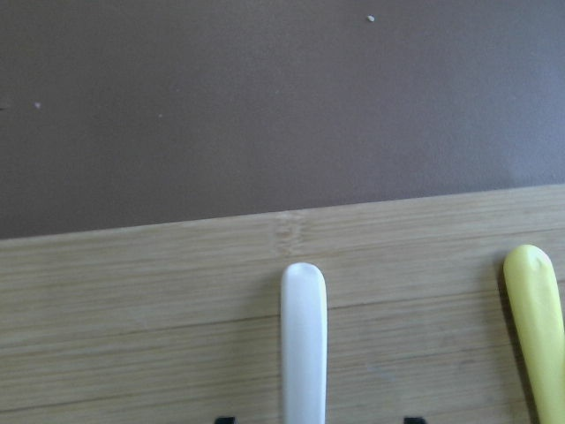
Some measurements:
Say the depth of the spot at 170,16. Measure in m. Estimated at 0.201 meters.
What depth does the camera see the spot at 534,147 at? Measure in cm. That's 20.4 centimeters.
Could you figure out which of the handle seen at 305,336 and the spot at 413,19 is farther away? The spot at 413,19, by depth.
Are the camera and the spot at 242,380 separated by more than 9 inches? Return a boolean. false
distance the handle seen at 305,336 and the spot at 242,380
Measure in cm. Roughly 3.2 centimeters.
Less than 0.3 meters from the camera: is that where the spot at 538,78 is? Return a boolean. true
